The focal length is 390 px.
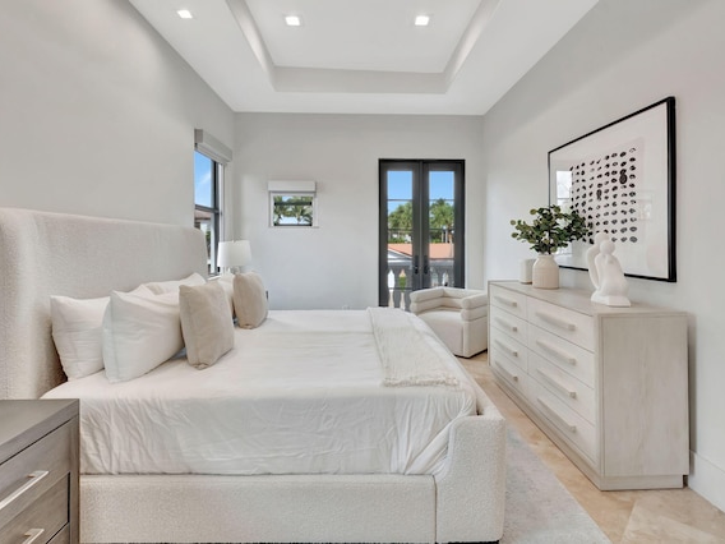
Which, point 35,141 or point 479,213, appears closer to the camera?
point 35,141

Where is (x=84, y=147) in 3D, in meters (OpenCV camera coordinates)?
(-1.52, -0.68, 2.14)

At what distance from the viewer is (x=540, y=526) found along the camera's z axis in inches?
64.5

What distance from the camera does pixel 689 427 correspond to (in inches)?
75.4

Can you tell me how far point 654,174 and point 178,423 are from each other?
2.59 meters

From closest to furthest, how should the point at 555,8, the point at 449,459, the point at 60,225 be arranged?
the point at 449,459 < the point at 60,225 < the point at 555,8

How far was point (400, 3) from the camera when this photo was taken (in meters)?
2.93

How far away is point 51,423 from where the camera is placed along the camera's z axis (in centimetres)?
117

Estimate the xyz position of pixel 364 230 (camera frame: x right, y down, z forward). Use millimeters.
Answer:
(25, -511, 4789)

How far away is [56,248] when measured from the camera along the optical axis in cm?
174

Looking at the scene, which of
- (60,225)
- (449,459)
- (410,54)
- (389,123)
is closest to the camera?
(449,459)

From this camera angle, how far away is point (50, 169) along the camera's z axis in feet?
6.28

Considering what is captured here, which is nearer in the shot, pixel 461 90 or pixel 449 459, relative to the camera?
pixel 449 459

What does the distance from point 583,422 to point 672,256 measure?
962 millimetres

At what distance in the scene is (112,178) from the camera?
2.38m

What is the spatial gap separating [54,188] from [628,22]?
10.8 feet

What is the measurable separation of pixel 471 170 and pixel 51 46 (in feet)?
13.5

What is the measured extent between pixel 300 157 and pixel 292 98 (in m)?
0.71

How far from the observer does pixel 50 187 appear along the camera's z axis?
192cm

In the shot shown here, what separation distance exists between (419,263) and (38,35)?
3933 mm

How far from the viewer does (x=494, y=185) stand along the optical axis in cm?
451

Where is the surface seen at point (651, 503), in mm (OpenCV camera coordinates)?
(1333, 1067, 1791)

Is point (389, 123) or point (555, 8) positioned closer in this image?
point (555, 8)
